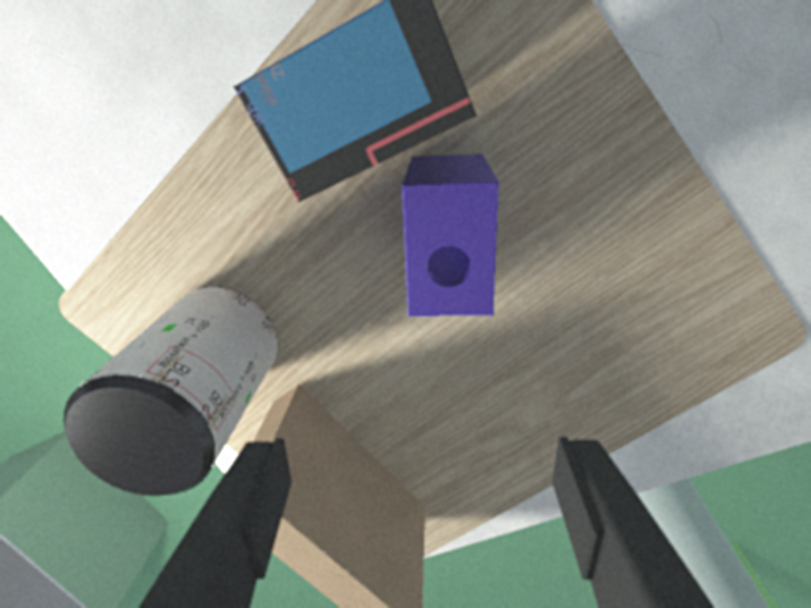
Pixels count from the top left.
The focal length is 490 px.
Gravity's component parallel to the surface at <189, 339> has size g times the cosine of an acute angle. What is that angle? 0 deg
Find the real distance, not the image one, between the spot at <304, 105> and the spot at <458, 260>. 0.108 meters
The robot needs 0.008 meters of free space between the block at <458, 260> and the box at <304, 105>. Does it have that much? yes
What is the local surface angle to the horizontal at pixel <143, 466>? 0 deg
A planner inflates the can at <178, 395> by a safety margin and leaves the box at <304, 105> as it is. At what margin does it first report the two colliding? 0.122 meters
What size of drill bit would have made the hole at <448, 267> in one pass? 0.020 meters
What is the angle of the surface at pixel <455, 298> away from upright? 90 deg
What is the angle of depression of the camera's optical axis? 65 deg
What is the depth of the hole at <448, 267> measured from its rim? 0.008 meters
